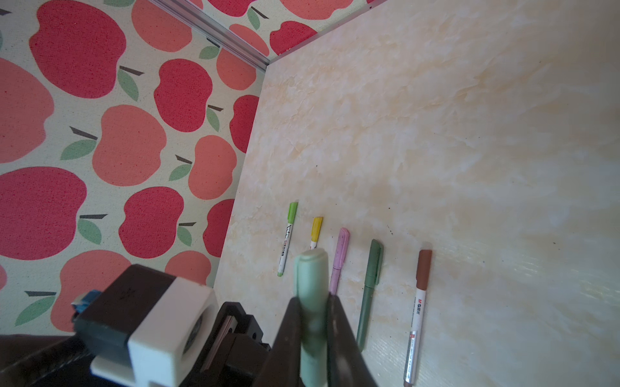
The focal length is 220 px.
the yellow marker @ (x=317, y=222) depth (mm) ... 380
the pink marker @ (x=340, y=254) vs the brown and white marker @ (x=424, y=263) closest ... brown and white marker
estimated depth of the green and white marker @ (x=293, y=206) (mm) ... 440
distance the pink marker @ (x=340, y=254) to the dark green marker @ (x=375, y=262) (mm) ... 59
